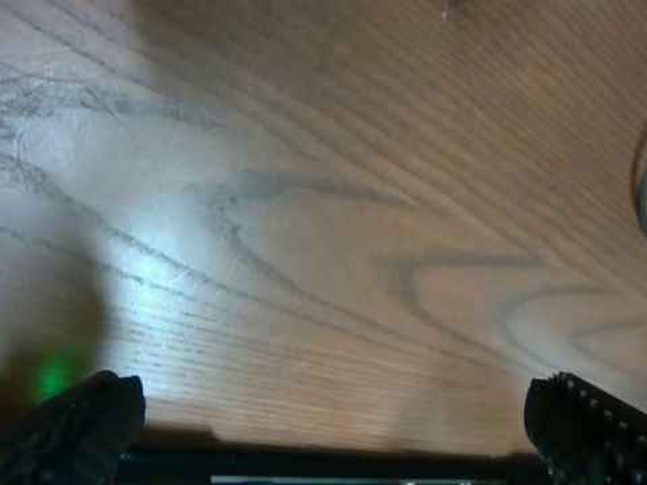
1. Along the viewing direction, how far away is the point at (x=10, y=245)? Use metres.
0.179
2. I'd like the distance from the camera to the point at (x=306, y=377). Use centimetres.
27.4
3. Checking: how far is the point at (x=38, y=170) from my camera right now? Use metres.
0.166
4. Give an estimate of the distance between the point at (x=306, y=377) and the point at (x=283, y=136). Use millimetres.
157
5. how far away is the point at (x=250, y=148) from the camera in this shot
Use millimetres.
183
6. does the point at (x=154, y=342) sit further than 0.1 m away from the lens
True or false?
True
